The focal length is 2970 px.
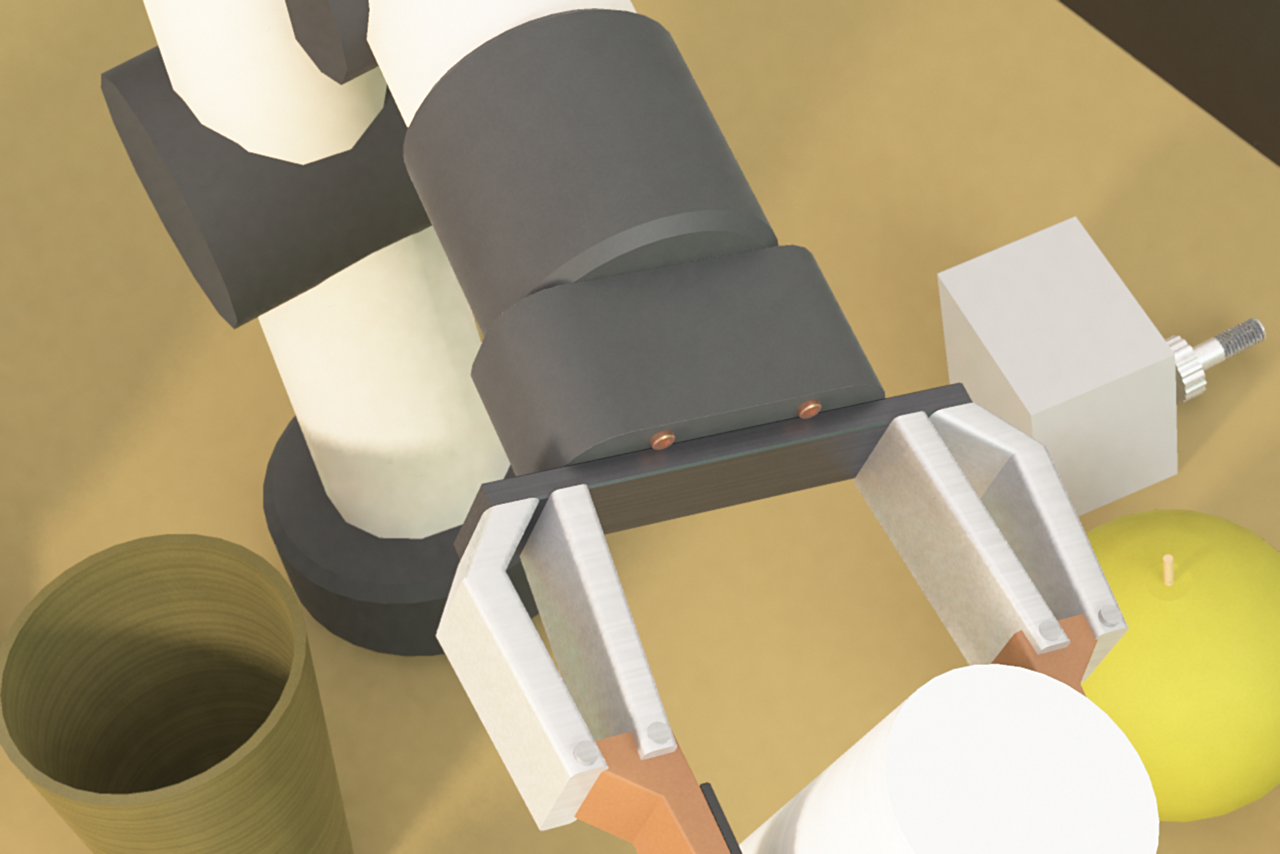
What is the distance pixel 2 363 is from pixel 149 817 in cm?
28.2

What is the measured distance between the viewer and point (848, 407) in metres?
0.605

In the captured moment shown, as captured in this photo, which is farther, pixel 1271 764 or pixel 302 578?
pixel 302 578

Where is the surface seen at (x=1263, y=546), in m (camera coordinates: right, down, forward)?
(0.163, 0.031, 0.775)

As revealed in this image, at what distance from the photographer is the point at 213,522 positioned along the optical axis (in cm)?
91.9

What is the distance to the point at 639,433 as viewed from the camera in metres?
0.577

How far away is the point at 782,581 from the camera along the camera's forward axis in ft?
2.862

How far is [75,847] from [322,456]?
0.134 m

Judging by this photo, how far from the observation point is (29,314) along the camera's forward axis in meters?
0.987

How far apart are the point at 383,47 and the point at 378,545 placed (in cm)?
24.8

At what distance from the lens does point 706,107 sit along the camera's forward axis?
0.624 meters

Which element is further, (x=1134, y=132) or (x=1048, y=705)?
(x=1134, y=132)

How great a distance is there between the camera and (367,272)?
773mm

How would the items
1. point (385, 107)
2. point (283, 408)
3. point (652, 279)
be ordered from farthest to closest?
point (283, 408)
point (385, 107)
point (652, 279)

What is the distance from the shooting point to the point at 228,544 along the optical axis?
2.539ft

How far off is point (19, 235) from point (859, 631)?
339mm

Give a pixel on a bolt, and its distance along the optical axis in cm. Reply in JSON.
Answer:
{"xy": [1210, 355], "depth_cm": 88.4}

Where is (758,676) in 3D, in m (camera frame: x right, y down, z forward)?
(0.034, 0.072, 0.853)
